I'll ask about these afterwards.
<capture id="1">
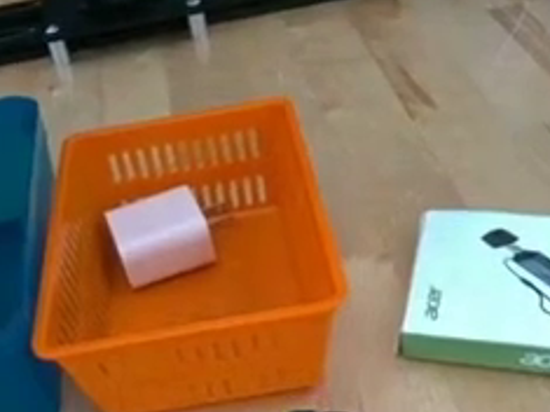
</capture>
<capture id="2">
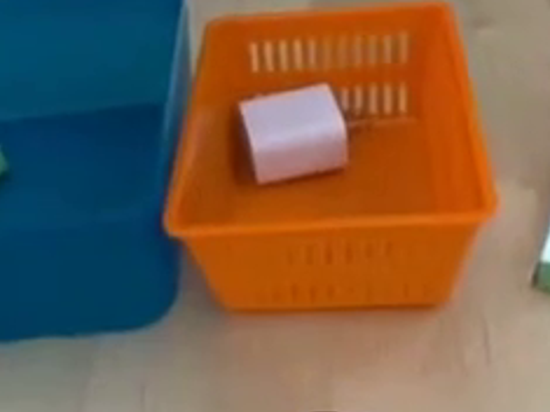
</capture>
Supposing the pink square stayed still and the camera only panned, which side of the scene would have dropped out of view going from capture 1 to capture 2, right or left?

right

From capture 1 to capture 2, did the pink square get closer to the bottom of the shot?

no

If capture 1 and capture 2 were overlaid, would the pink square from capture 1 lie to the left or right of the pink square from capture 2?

left

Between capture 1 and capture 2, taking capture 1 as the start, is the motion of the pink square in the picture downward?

no

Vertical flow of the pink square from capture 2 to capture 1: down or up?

down

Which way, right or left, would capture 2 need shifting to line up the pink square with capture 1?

left

